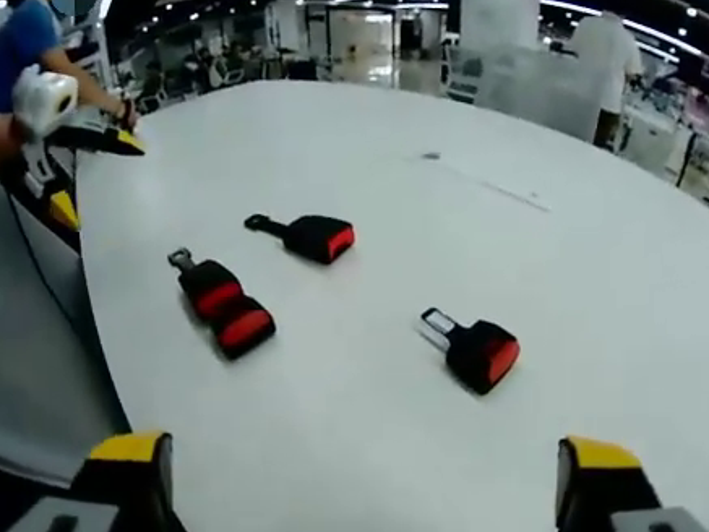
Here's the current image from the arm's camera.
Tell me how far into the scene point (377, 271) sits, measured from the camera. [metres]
0.352 m
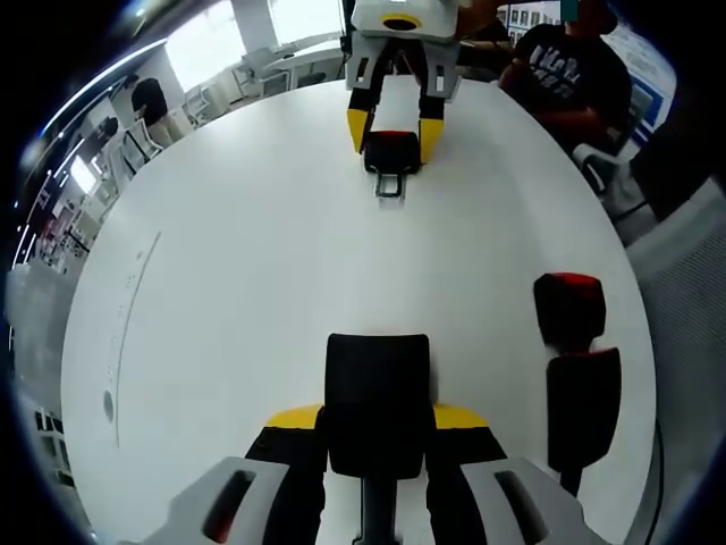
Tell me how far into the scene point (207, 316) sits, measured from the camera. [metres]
0.163 m
